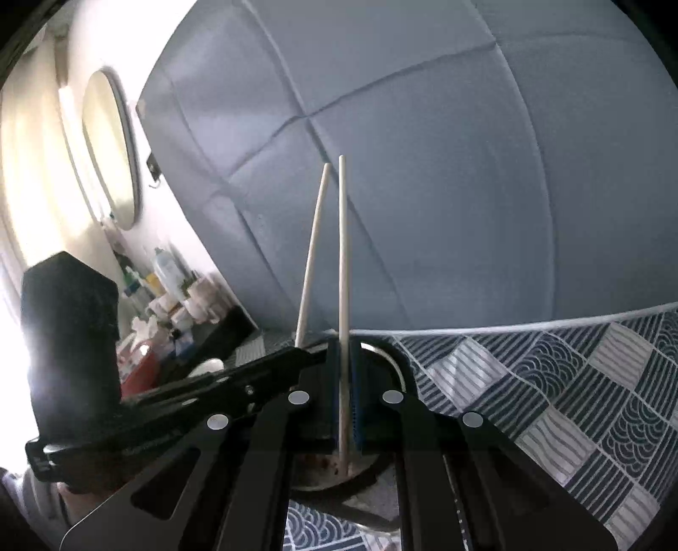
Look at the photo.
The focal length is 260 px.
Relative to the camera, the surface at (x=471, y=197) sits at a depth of 21.3 cm.
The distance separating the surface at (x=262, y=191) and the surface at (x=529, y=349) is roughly 39.9 cm.
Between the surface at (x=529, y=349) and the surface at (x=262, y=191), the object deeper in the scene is the surface at (x=262, y=191).
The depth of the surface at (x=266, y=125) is 26.4 cm.
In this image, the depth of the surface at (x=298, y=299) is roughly 44.8 cm.
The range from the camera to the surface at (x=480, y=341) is 29.1 cm.
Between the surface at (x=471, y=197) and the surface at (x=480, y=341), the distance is 18.3 cm.
